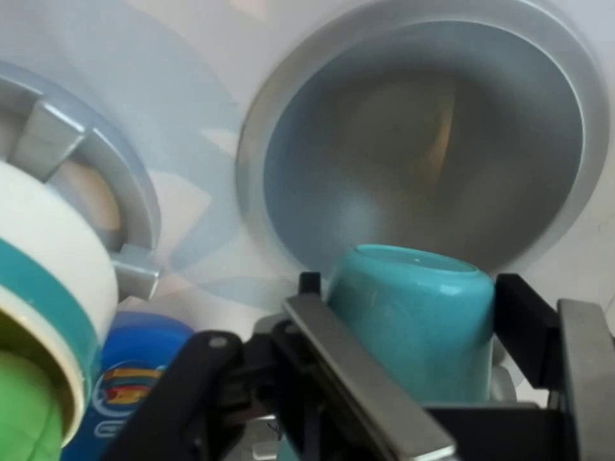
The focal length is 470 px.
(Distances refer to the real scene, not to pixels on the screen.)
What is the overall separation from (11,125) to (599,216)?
0.834 feet

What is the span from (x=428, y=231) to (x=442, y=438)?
0.163m

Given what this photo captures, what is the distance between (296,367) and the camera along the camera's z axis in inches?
4.14

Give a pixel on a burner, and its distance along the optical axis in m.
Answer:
(56, 125), 0.161 m

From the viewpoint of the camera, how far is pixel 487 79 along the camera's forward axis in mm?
184

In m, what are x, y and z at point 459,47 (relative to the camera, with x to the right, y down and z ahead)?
(0.057, -0.069, 0.175)

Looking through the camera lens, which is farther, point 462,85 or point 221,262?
point 221,262

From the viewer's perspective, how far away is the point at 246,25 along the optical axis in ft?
0.542

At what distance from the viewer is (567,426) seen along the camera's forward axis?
8.6cm

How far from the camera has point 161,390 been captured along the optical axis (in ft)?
0.305

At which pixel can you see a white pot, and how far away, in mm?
[27,199], 154 mm

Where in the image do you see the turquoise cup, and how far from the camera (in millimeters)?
(415, 326), 140 millimeters

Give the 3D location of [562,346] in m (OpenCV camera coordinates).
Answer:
(0.062, 0.028, 0.112)

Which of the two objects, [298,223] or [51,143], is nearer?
[51,143]

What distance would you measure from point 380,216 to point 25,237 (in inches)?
5.61

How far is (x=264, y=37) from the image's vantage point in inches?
6.60

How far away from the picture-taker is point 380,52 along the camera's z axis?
0.573 feet

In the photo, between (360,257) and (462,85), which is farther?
(462,85)

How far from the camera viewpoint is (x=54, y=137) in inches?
6.42

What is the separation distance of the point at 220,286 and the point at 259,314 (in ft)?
0.090

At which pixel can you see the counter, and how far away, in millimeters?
[193, 205], 210 millimeters

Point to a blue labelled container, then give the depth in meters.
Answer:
[148, 332], 0.236 meters

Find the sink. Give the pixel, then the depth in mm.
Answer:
(595, 121), 190 mm
